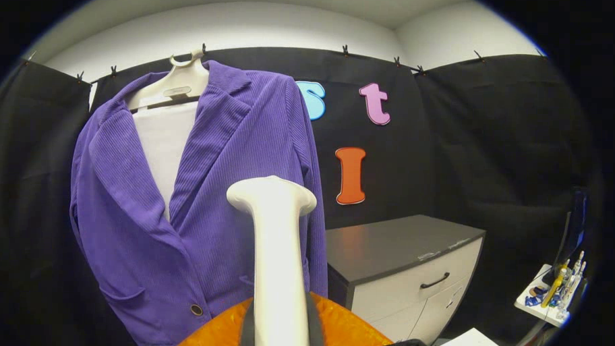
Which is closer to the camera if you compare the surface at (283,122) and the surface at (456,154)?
surface at (283,122)
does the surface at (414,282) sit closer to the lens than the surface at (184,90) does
No
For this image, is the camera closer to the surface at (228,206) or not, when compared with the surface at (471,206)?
Yes
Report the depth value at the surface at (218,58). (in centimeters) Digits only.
99.0
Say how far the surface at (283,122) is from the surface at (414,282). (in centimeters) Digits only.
48.5
